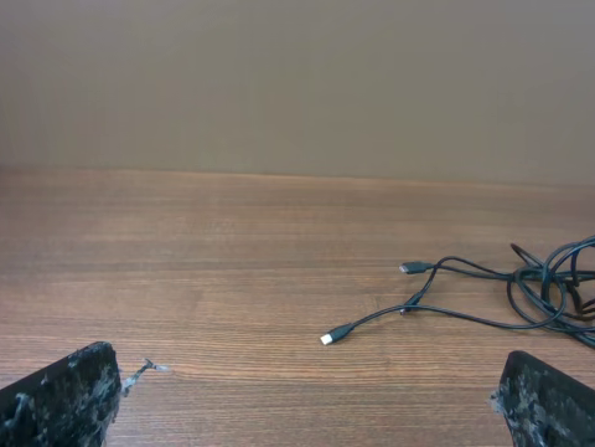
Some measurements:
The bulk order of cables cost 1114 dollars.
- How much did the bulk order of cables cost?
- 1114 dollars
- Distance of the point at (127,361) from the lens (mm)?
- 307mm
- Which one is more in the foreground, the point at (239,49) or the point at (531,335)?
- the point at (531,335)
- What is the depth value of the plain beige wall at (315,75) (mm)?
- 550mm
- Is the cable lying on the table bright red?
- No, it's black.
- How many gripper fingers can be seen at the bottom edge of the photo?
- Two
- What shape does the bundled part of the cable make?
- Tangled, rounded loops
